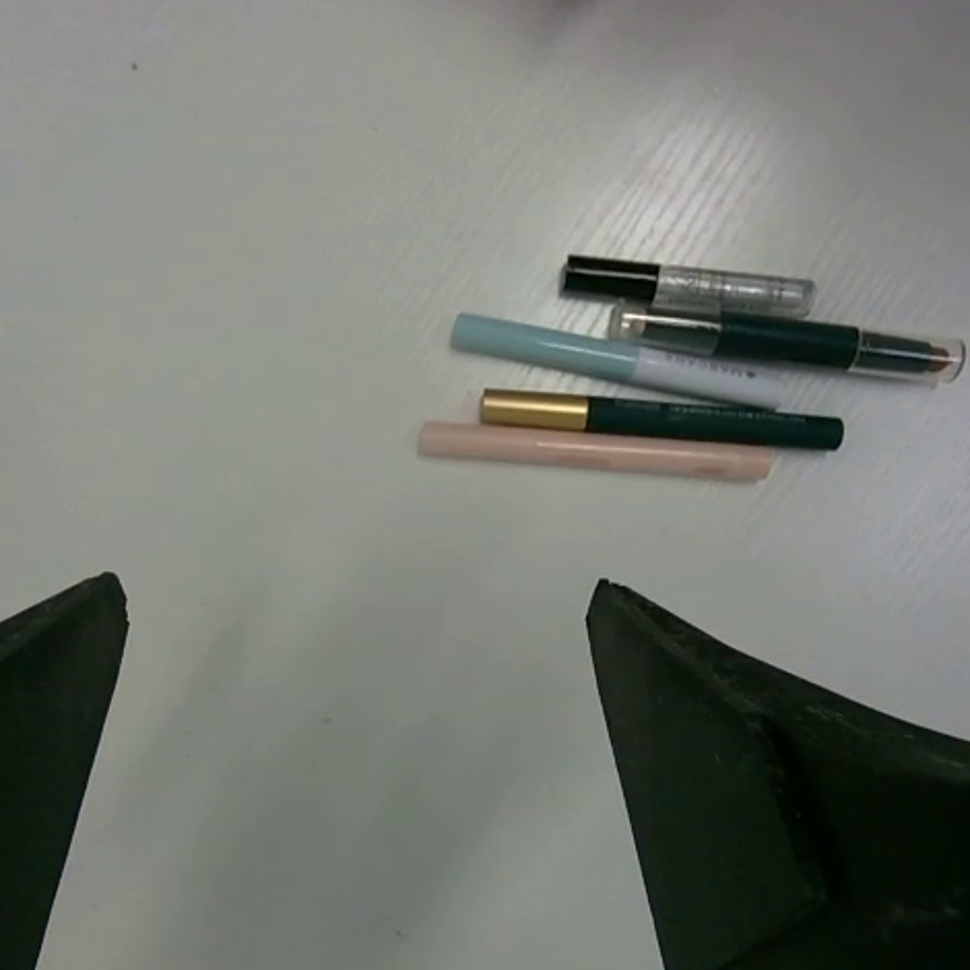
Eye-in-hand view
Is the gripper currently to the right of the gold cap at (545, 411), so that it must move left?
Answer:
No
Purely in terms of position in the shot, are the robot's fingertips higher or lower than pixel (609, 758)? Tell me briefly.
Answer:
In the shot, the robot's fingertips appear higher than pixel (609, 758).
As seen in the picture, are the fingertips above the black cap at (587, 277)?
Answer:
No.
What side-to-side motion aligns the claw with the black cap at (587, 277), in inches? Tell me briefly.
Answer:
3.2 inches to the right, approximately.
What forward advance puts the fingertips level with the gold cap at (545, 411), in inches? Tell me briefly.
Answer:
Roughly 5.4 inches ahead of the tips.
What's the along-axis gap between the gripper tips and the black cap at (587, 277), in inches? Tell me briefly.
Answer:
About 6.9 inches, forward only.
